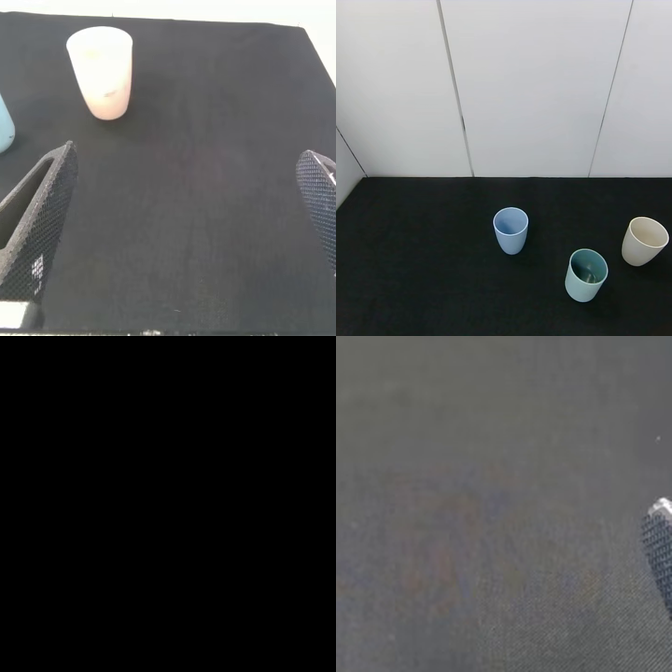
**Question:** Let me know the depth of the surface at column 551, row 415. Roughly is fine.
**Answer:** 49 cm

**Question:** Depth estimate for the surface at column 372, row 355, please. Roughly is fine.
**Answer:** 54 cm

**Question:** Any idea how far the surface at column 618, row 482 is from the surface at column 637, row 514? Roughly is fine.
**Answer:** 3 cm

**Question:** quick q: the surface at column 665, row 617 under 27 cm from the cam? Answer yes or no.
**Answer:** no

